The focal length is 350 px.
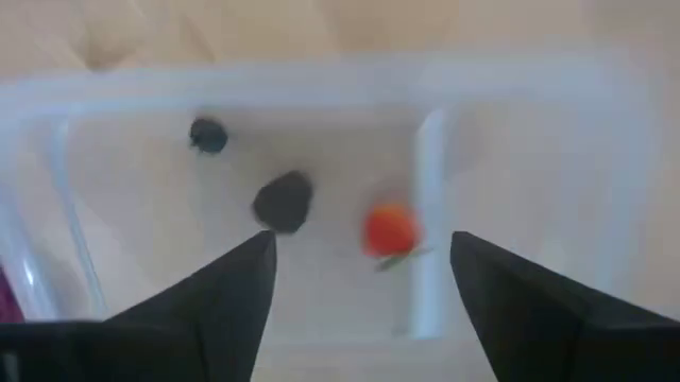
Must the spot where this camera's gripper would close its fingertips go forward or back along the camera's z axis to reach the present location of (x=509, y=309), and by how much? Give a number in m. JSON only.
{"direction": "back", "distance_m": 0.029}

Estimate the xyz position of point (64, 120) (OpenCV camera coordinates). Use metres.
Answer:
(-0.126, -0.032, 0.158)

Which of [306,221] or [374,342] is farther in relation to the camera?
[374,342]

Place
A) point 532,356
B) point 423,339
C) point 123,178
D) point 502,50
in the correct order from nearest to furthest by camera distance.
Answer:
point 532,356 → point 502,50 → point 123,178 → point 423,339

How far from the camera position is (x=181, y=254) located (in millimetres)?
178

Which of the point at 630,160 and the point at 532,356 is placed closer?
the point at 532,356

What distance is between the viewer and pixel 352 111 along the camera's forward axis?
15.4 cm

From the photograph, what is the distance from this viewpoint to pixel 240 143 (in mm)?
159

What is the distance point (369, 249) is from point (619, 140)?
0.122 m

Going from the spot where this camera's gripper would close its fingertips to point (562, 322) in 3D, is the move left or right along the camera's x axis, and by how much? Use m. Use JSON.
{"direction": "right", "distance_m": 0.031}

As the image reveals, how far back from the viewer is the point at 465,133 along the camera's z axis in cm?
15.4

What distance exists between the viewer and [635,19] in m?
0.138

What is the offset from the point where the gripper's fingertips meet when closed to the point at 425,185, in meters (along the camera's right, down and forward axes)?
(0.030, -0.021, 0.053)

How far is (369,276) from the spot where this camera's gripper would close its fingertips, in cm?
7.4

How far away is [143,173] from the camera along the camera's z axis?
0.541 ft

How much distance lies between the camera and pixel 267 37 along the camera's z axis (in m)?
0.144

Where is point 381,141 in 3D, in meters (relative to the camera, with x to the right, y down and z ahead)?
(0.019, -0.022, 0.157)

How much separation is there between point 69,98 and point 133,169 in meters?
0.040

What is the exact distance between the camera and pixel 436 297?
181 millimetres

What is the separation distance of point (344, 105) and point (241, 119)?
4.7 cm

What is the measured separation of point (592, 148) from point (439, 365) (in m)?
0.137

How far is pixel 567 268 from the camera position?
0.171 m

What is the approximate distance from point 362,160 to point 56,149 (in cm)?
14.4

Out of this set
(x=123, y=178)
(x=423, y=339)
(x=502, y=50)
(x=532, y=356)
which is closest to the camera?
(x=532, y=356)

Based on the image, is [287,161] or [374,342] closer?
[287,161]

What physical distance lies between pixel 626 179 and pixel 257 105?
0.170m

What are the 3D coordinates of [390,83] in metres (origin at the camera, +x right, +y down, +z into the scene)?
(0.022, -0.046, 0.149)
